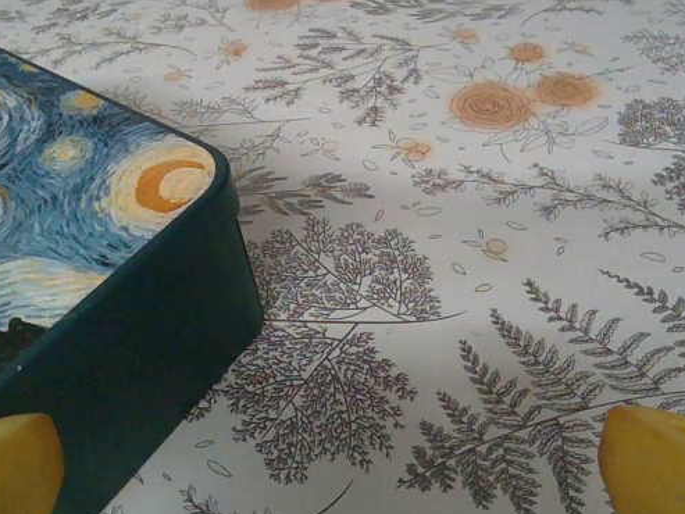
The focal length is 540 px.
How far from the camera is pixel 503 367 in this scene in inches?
7.37

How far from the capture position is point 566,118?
0.875 feet

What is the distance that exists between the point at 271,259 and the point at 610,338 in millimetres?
129

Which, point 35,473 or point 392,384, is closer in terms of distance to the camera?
point 35,473

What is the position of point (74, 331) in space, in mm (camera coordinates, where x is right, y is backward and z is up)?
(-60, -119, -17)

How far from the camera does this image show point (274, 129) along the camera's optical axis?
0.274 metres

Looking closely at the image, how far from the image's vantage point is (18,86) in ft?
0.578

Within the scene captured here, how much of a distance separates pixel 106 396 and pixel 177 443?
0.044 m

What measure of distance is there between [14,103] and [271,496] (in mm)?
149

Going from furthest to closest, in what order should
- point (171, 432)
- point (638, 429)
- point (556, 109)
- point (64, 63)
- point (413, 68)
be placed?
1. point (64, 63)
2. point (413, 68)
3. point (556, 109)
4. point (171, 432)
5. point (638, 429)

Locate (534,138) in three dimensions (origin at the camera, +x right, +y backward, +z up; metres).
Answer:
(0.091, -0.259, 0.057)

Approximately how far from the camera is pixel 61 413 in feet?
0.420

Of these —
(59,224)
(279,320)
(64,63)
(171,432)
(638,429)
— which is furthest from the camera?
(64,63)

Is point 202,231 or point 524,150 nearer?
point 202,231

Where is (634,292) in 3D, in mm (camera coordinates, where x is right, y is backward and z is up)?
(108, -203, -13)

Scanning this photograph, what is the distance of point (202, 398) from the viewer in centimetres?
18.5

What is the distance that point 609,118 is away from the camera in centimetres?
26.6

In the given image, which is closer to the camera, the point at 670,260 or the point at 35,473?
the point at 35,473

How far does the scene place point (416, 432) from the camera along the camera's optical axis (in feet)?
0.574

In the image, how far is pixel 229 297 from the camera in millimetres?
171

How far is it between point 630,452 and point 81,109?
16.9cm

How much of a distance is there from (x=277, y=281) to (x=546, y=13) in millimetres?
250

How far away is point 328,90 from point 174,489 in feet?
0.687
